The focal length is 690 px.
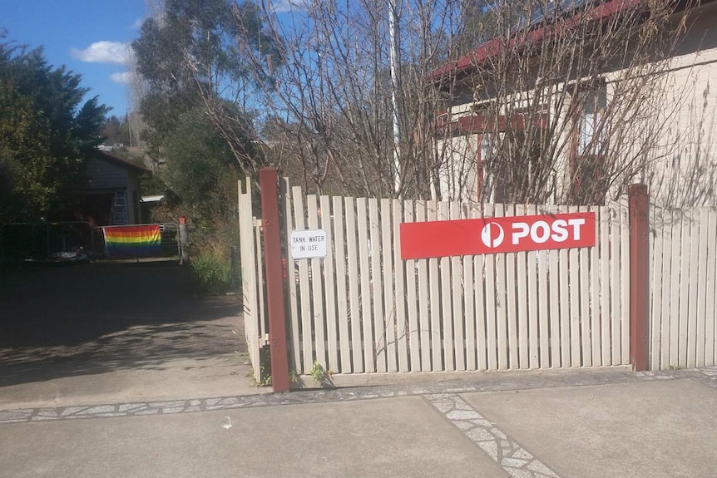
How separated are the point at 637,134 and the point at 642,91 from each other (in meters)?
0.45

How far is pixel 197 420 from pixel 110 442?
68cm

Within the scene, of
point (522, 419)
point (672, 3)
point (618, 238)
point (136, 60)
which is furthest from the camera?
point (136, 60)

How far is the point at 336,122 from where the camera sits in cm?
733

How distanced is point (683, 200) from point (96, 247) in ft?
70.4

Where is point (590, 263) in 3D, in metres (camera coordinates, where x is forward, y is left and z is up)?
(6.35, -2.12, -0.23)

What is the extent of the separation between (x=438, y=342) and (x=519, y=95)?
2.66 meters

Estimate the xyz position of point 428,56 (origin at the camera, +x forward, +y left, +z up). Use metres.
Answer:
(6.94, -0.70, 1.83)

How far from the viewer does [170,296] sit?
1348 centimetres

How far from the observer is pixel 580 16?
682 centimetres

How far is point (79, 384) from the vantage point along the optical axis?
6.43 metres

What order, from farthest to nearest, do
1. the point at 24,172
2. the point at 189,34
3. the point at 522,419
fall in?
the point at 24,172, the point at 189,34, the point at 522,419

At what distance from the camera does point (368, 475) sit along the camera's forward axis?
4.38m

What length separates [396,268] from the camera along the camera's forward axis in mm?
6031

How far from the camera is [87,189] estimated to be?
2911cm

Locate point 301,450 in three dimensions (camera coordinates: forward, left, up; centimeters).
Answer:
(476, 39, -145)

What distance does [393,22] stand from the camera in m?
7.03

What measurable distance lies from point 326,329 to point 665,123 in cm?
506

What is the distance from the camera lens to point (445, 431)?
5.10 meters

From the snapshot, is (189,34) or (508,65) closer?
(508,65)

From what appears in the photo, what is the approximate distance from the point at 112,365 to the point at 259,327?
2141 millimetres

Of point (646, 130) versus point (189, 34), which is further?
point (189, 34)

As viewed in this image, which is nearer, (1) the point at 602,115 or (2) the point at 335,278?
(2) the point at 335,278
